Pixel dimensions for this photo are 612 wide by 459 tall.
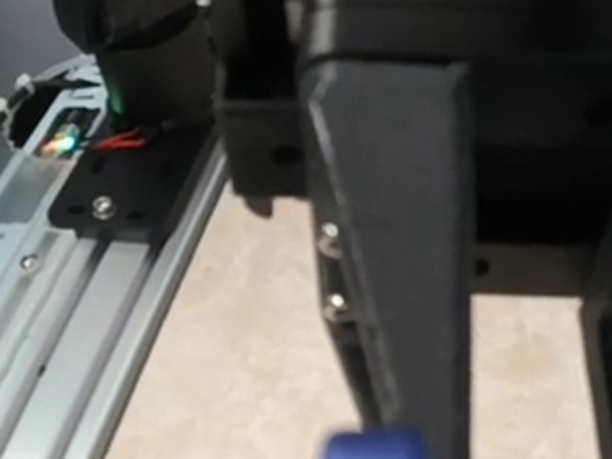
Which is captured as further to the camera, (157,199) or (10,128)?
(10,128)

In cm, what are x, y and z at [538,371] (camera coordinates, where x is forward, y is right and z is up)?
(40.7, 9.6, -5.9)

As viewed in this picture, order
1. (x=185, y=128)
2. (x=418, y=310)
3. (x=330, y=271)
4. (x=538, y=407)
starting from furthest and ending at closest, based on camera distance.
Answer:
1. (x=185, y=128)
2. (x=538, y=407)
3. (x=330, y=271)
4. (x=418, y=310)

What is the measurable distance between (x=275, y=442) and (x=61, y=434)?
9.5 cm

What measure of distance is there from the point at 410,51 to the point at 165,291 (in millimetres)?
365

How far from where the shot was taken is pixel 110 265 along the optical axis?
1.607ft

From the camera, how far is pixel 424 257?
11.4 centimetres

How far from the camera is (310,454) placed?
0.399 metres

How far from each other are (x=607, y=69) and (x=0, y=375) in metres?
0.385

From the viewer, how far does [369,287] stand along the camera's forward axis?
4.51 inches

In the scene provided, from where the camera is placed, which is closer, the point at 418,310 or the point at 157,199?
the point at 418,310

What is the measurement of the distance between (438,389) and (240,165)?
0.179 ft

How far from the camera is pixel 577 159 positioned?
13.3cm

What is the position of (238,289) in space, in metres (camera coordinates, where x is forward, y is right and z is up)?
(0.467, -0.032, -0.028)

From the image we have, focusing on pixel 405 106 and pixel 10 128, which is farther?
pixel 10 128

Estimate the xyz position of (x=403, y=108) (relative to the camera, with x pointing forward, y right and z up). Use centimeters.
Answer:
(11.9, 1.2, 1.4)

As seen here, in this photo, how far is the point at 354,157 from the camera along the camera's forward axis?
11.8cm

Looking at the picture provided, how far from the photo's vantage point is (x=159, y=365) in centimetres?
44.3

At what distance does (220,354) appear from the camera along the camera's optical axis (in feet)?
1.450

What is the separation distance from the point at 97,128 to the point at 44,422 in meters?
0.195

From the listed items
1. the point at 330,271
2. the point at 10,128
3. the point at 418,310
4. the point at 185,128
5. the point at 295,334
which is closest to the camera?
the point at 418,310

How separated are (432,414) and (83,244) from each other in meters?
0.413

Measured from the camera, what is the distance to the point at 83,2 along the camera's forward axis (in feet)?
1.516
